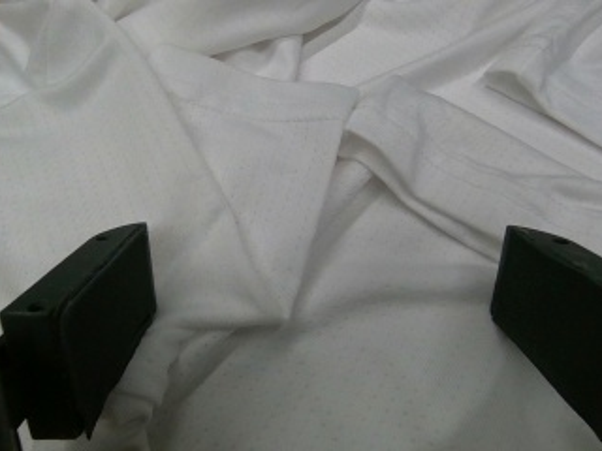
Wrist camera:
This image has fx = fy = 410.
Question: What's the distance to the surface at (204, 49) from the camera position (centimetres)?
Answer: 15.4 centimetres.

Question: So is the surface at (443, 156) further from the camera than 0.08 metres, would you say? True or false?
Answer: true

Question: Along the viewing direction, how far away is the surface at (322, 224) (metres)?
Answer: It's 0.107 metres away.

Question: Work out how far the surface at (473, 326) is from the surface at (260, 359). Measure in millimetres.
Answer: Looks like 51 millimetres.

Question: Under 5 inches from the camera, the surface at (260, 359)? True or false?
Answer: true

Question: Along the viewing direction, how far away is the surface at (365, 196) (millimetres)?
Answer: Roughly 116 millimetres.

